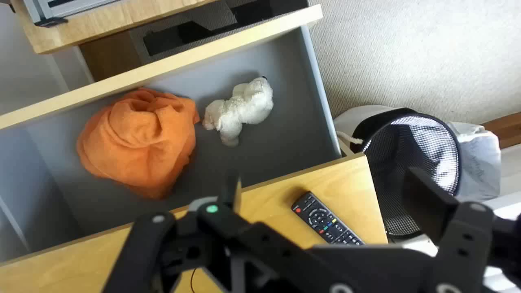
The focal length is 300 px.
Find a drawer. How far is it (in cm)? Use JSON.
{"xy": [203, 51], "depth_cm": 55.0}
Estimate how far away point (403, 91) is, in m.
1.274
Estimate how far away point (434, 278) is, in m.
0.073
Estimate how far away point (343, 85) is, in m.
1.273
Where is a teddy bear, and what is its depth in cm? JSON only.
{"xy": [244, 106], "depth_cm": 67.4}
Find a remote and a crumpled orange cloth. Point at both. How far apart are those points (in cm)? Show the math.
Remote: pixel (327, 220), depth ≈ 54.2 cm
Crumpled orange cloth: pixel (141, 142), depth ≈ 64.4 cm
Gap across the image ≈ 40.7 cm
Depth gap = 64.4 - 54.2 = 10.2 cm
Distance = √(gap across the image² + depth gap²) = √(40.7² + 10.2²) = 42.0 cm
